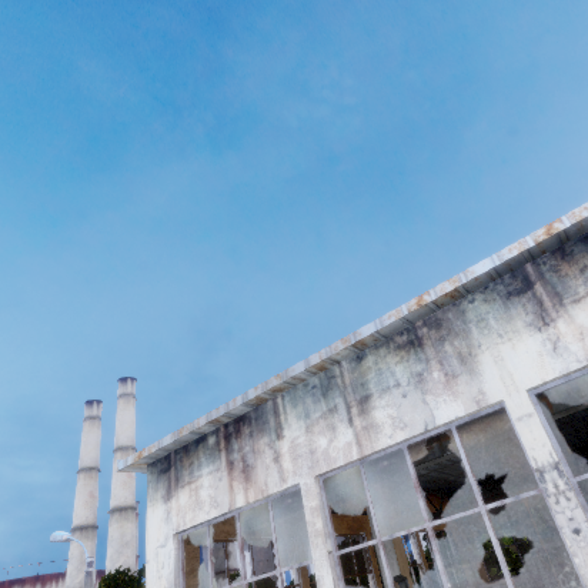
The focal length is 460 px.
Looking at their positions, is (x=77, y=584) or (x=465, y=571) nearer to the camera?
(x=465, y=571)

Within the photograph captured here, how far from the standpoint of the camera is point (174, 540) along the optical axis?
1016 cm

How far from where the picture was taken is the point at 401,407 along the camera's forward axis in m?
7.68

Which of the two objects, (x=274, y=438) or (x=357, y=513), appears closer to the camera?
(x=274, y=438)

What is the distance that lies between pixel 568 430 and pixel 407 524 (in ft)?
26.0

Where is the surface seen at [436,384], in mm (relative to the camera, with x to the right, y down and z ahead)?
(2406, 1557, 7420)

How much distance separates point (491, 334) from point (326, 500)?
4.20 m

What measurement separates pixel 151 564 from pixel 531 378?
913cm

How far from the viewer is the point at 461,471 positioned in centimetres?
2055

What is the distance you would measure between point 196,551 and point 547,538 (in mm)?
26501

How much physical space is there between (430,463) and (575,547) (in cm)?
471

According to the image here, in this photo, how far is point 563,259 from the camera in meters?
6.82

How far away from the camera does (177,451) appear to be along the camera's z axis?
1115 centimetres

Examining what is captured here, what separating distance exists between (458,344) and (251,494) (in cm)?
514

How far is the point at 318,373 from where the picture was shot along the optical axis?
913 centimetres

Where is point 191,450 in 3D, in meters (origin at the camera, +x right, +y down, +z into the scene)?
(-2.36, 3.75, 10.83)

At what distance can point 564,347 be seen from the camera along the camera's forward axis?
249 inches

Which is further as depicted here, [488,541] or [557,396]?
[488,541]

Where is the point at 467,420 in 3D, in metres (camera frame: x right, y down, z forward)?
(2.80, 2.06, 7.01)

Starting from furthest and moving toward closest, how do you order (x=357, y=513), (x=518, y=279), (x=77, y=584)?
(x=77, y=584)
(x=357, y=513)
(x=518, y=279)

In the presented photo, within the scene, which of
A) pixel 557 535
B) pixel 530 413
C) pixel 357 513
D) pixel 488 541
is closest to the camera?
pixel 530 413

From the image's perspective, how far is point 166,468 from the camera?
11188mm

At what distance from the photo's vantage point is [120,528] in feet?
147
